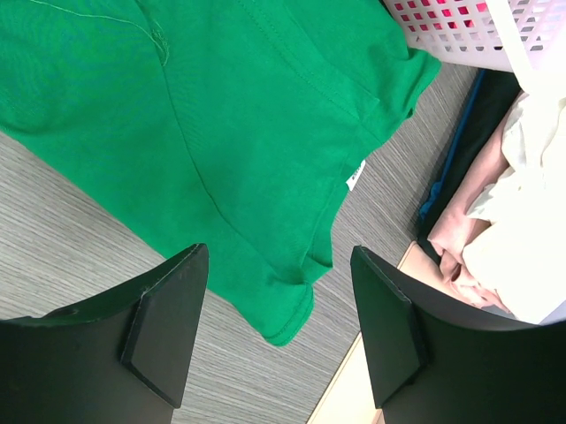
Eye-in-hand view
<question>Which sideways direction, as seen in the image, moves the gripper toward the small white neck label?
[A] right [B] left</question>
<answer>[A]</answer>
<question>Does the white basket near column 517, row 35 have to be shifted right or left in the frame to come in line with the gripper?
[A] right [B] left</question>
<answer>[B]</answer>
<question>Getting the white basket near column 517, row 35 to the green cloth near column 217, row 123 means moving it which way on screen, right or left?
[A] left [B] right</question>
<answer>[A]</answer>
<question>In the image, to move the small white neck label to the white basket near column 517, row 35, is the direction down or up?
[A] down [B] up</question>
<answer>[B]</answer>
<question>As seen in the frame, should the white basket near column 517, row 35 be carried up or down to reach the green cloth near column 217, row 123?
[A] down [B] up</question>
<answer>[A]</answer>
